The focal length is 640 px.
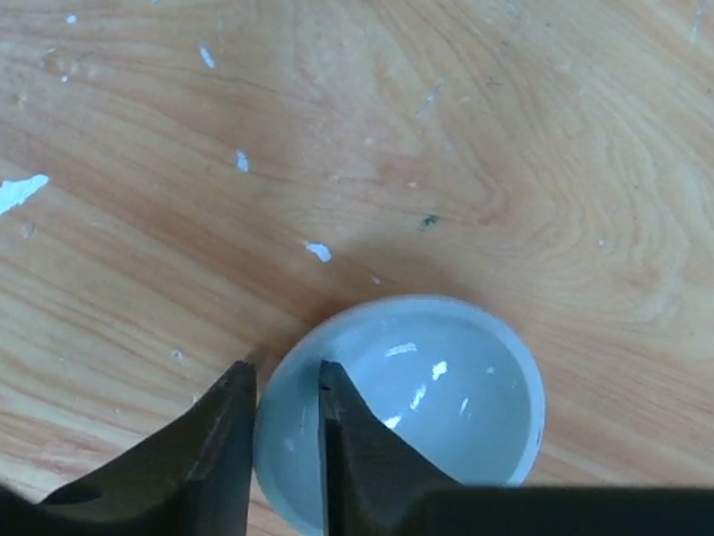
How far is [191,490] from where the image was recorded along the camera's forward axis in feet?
0.241

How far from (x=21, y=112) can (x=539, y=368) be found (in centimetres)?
13.6

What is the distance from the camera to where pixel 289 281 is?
14.3 cm

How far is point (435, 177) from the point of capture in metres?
0.143

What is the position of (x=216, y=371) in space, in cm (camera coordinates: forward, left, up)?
(14.7, 3.3, -2.4)

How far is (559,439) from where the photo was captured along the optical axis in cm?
18.3

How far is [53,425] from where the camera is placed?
14.3cm

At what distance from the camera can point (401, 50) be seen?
0.427ft

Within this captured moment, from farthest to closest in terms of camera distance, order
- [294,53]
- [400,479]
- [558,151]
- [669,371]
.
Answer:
[669,371] > [558,151] > [294,53] > [400,479]

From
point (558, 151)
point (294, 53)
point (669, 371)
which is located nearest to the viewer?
point (294, 53)

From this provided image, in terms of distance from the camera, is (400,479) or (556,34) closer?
(400,479)

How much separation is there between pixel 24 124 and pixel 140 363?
0.187ft

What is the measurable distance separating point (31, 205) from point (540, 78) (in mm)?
109

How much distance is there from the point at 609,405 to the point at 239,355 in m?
0.106

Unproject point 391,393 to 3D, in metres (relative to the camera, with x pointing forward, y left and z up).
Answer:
(0.152, -0.008, -0.030)

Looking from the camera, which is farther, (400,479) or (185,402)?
(185,402)

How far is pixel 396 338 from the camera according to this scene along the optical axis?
148 millimetres

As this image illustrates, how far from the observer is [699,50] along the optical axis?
5.75 inches

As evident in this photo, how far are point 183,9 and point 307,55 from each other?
0.025 meters

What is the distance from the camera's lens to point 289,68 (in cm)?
12.6

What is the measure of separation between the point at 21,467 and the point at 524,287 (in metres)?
0.130

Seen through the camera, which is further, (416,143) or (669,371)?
(669,371)

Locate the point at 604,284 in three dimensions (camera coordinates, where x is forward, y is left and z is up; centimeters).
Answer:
(16.5, -6.2, -0.4)
